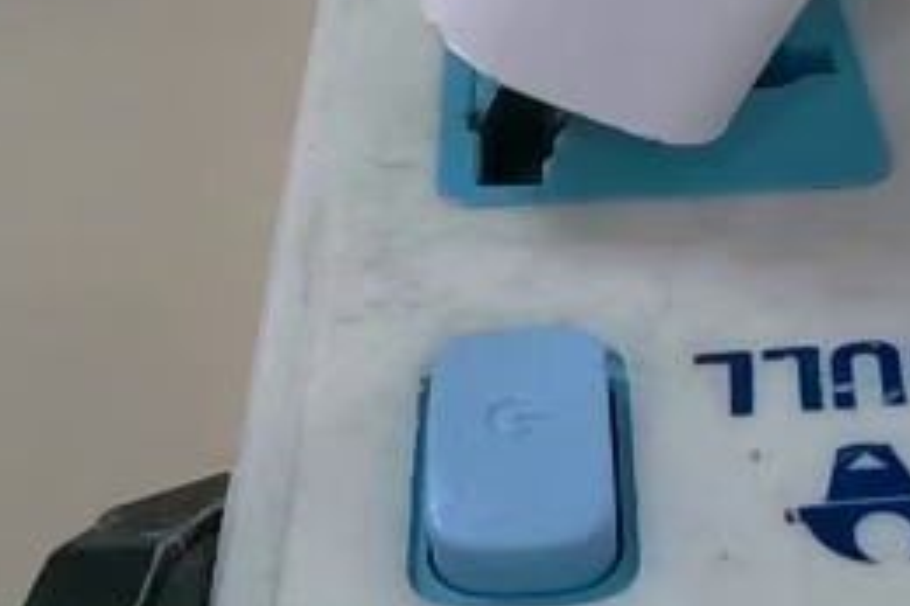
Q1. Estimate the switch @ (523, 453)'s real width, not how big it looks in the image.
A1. 1.1 cm.

